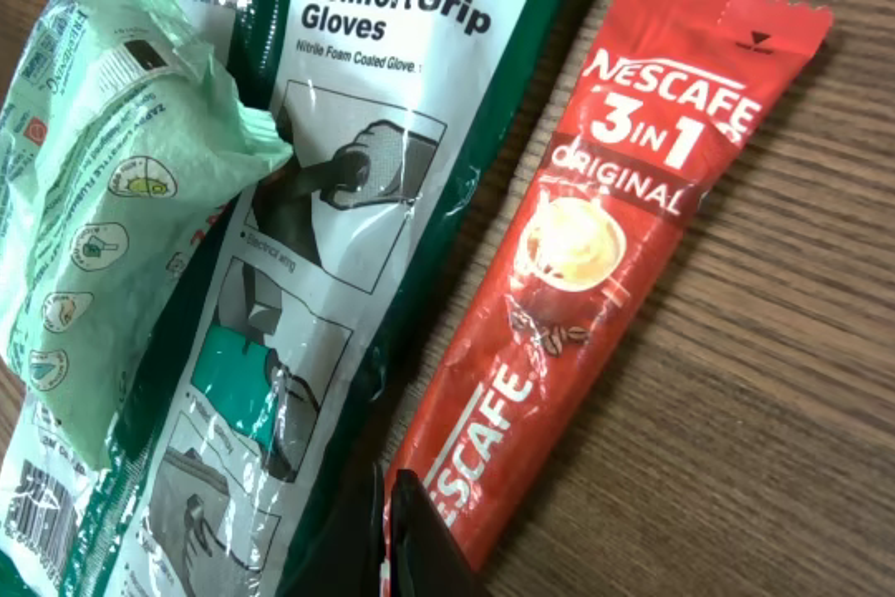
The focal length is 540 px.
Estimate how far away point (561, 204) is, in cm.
10.0
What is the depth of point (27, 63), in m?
0.12
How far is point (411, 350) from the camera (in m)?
0.13
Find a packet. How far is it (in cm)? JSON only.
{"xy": [131, 146], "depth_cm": 10.4}
